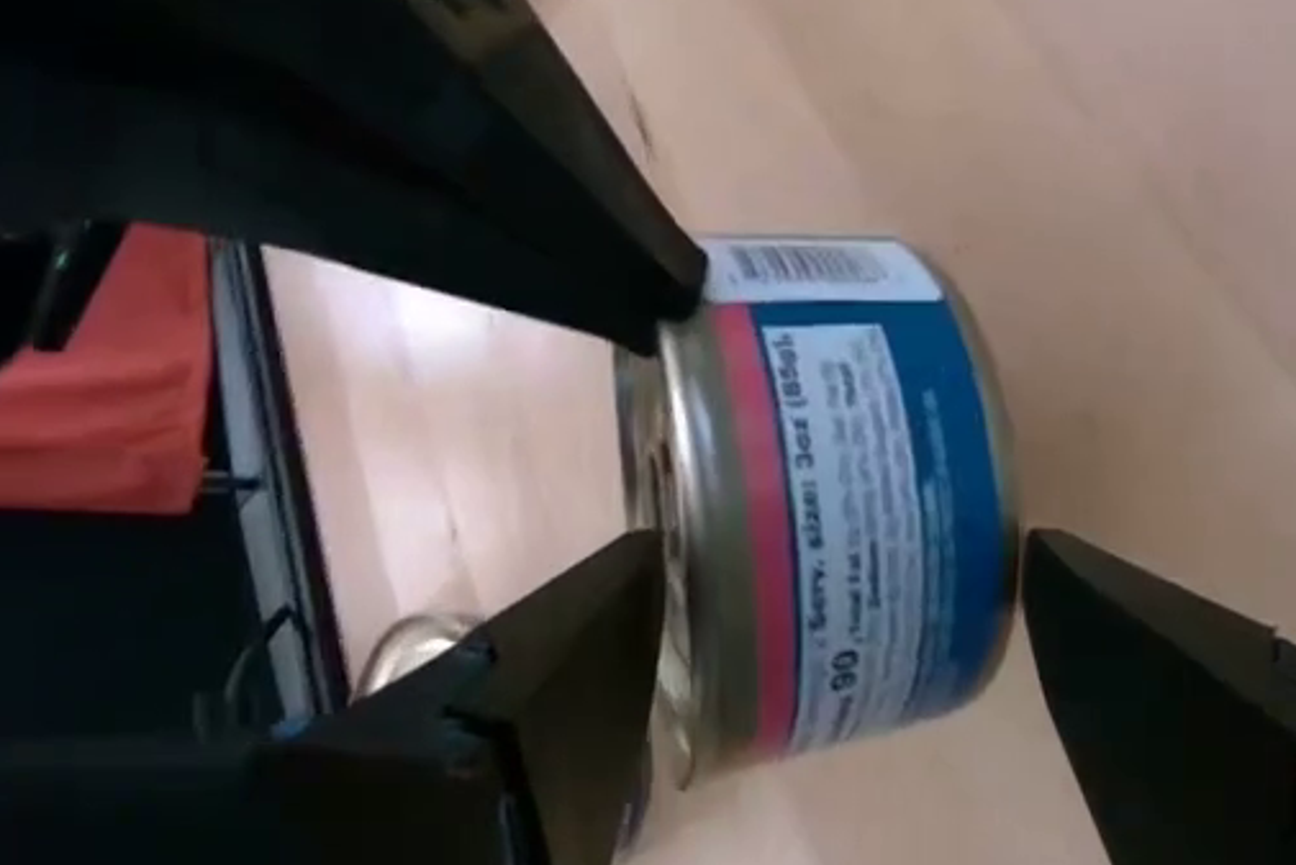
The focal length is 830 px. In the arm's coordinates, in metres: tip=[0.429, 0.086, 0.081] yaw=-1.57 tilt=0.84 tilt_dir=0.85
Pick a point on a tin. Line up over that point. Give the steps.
Tin: pixel (835, 517)
Spot straight below the gripper: (845, 567)
Error right in the image: about 0.006 m
Error up in the image: about 0.006 m
Image right, in the arm's axes = (cos(yaw), sin(yaw)) = (cos(-1.57), sin(-1.57)) = (0.001, -1.000)
Image up, in the arm's axes = (-sin(yaw), cos(yaw)) = (1.000, 0.001)
Move = error right * image right + error up * image up = 0.006 * (0.001, -1.000) + 0.006 * (1.000, 0.001) = (0.006, -0.006) m
Goal = tip + move = (0.429, 0.086) + (0.006, -0.006) = (0.435, 0.080) m
Distance to move = sqrt(0.006^2 + (-0.006)^2) = 0.008 m
Lined up before the move (within 0.02 m)? 0.008 < 0.02, so yes
